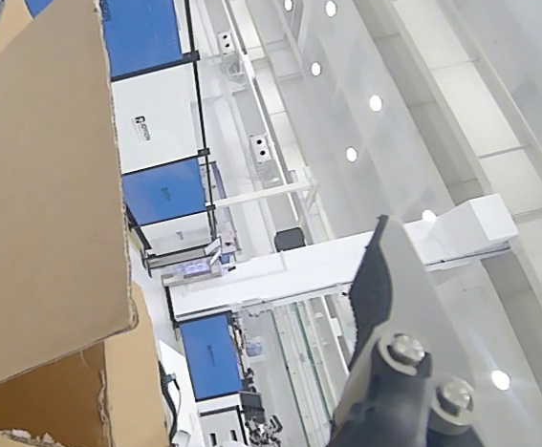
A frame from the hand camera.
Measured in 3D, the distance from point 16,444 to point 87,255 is 15.8 centimeters.
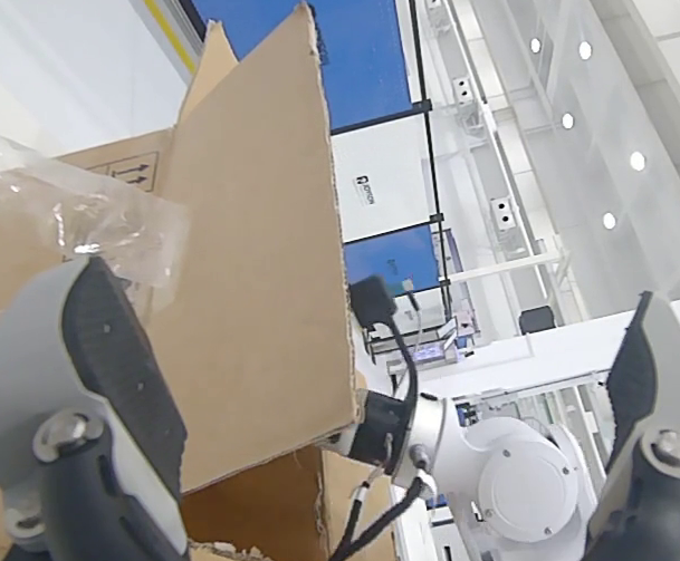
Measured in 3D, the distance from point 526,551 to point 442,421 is 10.9 centimeters.
